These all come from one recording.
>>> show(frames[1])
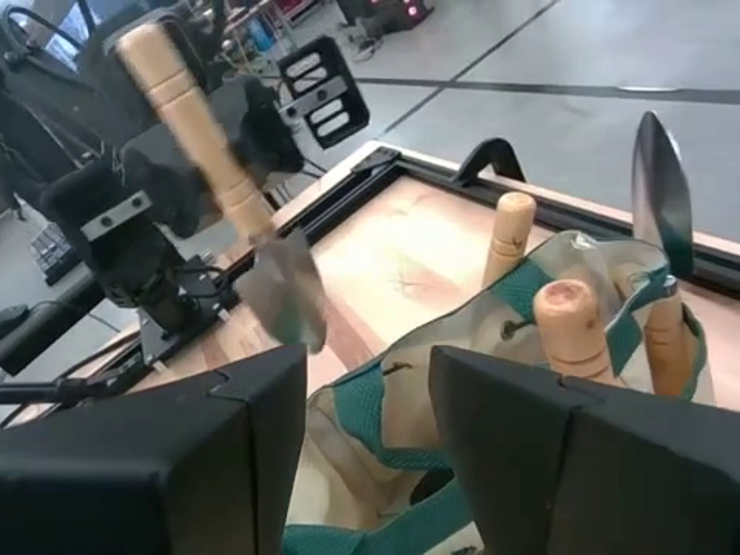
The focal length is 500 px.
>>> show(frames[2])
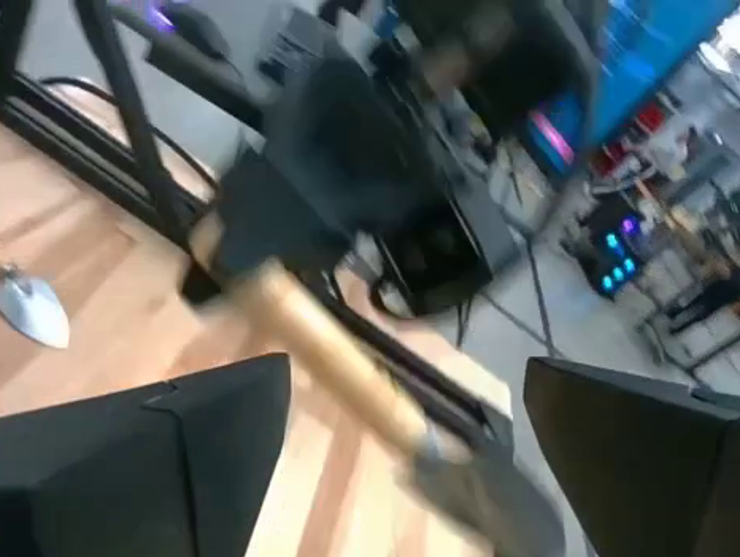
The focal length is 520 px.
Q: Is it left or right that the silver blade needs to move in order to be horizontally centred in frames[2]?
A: right
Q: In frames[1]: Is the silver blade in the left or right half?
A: right
